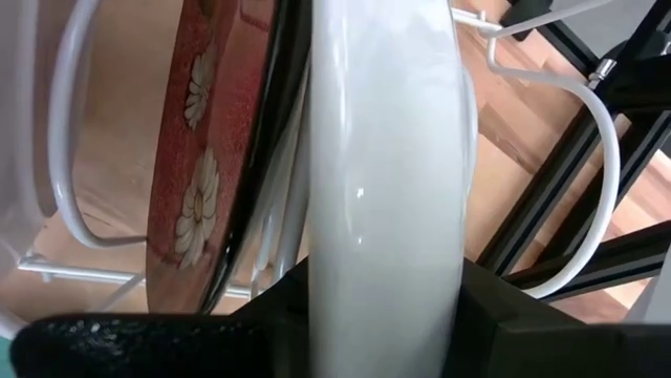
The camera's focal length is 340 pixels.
The camera sees the spot at pixel 453,280 at a depth of 65 millimetres.
Comparing the spot at pixel 449,290 and the spot at pixel 536,135, the smaller distance from the camera belongs to the spot at pixel 449,290.
In the real scene, the spot at pixel 393,167 and the spot at pixel 626,29 are separated by 375 millimetres, point to point.
Looking at the spot at pixel 393,167 and the spot at pixel 510,143, the camera sits closer to the spot at pixel 393,167.
Relative to the camera, the spot at pixel 498,44 sits at a depth of 284 millimetres.
The distance from the camera to the spot at pixel 626,29 comes out to 303 millimetres.
The distance from the spot at pixel 453,280 to the spot at pixel 449,290 is 2 millimetres.
